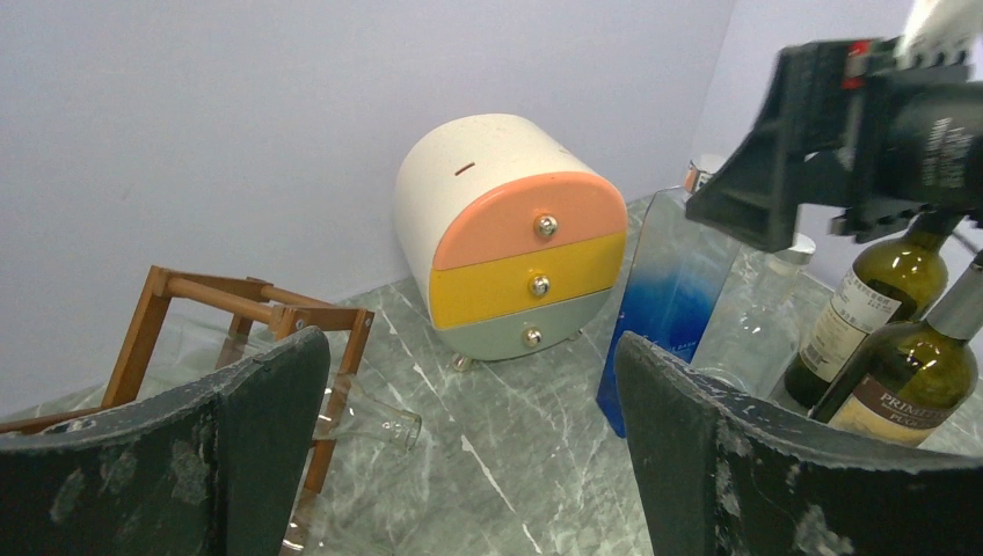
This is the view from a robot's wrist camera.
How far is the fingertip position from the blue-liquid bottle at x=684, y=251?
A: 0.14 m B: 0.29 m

B

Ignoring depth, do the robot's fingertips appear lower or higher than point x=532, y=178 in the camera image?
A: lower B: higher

A

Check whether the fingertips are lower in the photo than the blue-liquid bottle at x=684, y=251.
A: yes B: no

A

